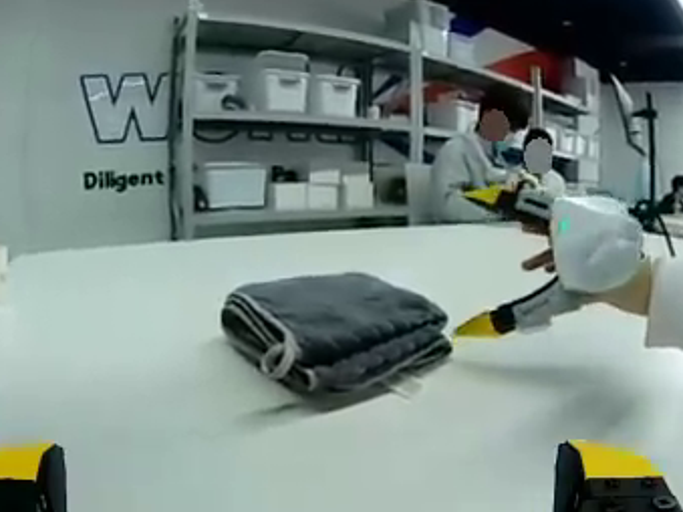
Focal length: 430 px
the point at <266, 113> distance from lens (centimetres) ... 218
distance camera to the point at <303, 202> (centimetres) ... 274
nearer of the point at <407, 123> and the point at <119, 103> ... point at <119, 103>
